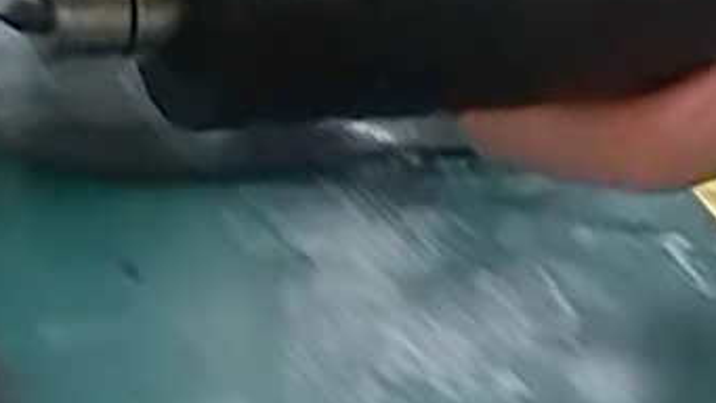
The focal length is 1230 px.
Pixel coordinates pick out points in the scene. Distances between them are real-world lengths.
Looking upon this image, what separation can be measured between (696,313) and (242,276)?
0.133m

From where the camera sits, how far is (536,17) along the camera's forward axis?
211 mm

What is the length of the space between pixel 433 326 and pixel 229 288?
6.0 centimetres

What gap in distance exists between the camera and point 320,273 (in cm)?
36.9

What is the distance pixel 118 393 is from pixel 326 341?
0.056 m

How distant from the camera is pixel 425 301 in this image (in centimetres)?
35.8

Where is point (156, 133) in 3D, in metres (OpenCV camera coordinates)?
(-0.065, -0.022, 0.406)

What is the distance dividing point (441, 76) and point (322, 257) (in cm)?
18.5

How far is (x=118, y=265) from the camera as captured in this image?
0.372 m

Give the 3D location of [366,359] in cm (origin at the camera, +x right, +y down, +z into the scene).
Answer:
(0.2, 4.2, 33.1)

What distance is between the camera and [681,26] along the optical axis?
8.84 inches

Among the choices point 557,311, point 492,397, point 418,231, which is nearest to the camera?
point 492,397

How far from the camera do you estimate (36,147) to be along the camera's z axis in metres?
0.403

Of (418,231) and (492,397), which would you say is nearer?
(492,397)

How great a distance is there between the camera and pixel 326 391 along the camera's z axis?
320 millimetres

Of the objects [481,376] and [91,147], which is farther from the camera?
[91,147]

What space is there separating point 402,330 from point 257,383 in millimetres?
46

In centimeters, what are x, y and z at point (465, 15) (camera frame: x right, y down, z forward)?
(1.8, -3.1, 20.2)

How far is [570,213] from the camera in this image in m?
0.395

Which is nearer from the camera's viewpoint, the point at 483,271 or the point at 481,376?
the point at 481,376

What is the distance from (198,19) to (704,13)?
0.350 ft

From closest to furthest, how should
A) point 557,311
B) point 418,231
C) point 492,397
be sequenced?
point 492,397 < point 557,311 < point 418,231

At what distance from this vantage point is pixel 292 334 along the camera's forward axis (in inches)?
13.39
